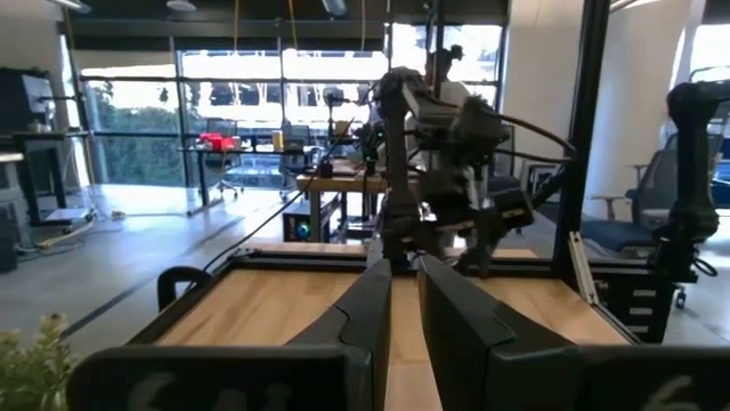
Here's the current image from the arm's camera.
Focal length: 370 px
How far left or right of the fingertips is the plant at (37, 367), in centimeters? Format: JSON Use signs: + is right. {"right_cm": -18.4}
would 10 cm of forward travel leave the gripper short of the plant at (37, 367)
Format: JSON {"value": false}
